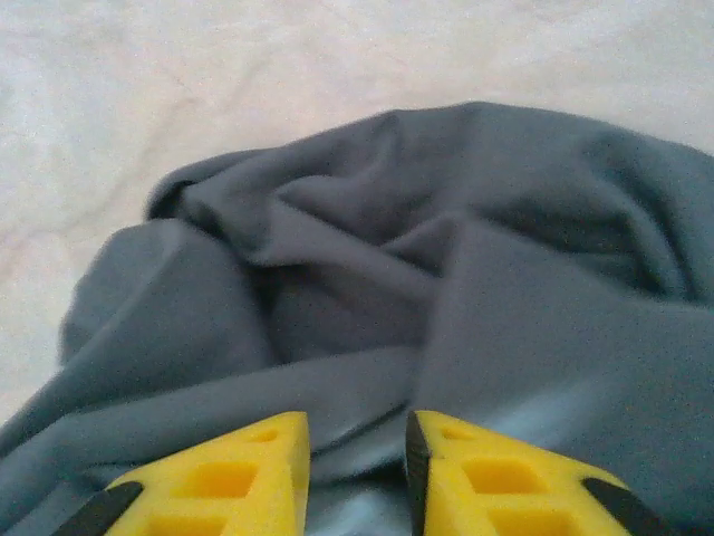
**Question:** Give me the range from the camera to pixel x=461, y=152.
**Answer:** 16.9 cm

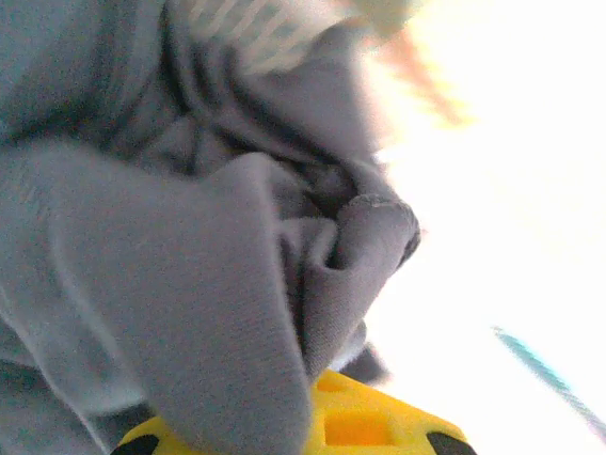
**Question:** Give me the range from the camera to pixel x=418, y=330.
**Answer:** 30.9 cm

